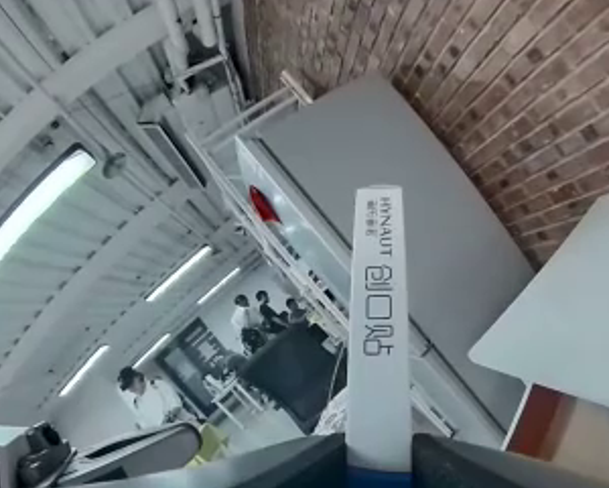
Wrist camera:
- distance from camera to the spot at pixel (518, 238)? [metres] Answer in JSON.
- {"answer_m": 0.926}
- distance from camera to the box at (378, 348)? [metres] Answer in JSON.
- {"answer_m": 0.102}
- distance from camera to the drawer at (595, 436)? [metres] Answer in JSON.
- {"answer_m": 0.330}
- distance from camera to the spot at pixel (587, 196)? [metres] Answer in JSON.
- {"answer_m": 0.594}
- distance from camera to the spot at pixel (514, 297)? [metres] Answer in JSON.
- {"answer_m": 0.864}
- distance from camera to the spot at pixel (404, 184)? [metres] Answer in JSON.
- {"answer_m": 0.905}
- So which is further, the spot at pixel (295, 348) or the spot at pixel (506, 222)? Answer in JSON.
- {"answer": "spot at pixel (295, 348)"}
- Report the depth value at the spot at pixel (208, 330). [metres] Answer in JSON.
- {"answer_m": 4.301}
